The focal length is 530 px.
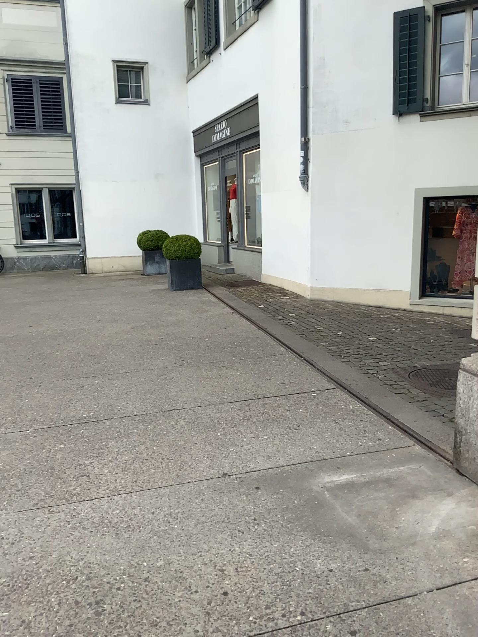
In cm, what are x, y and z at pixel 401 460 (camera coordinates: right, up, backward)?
(92, -84, -299)

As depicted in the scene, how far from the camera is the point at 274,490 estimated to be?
109 inches

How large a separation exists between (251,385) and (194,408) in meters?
0.63

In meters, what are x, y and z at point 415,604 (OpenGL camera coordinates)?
(0.64, -1.06, -1.91)

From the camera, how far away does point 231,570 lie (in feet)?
7.05

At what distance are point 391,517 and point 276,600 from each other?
0.74 meters

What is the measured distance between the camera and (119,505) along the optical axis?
8.81 feet

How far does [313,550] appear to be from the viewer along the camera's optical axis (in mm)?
2248

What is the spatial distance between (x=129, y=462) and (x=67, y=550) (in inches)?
32.4

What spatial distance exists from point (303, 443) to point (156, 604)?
1.51 metres

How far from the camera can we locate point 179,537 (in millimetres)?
2389

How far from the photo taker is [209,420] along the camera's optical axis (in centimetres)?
372

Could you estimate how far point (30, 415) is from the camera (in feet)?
13.0

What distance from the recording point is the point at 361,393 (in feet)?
13.3

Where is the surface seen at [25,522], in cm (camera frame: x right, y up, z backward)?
(-104, -103, -257)

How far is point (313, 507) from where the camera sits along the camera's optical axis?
257 centimetres
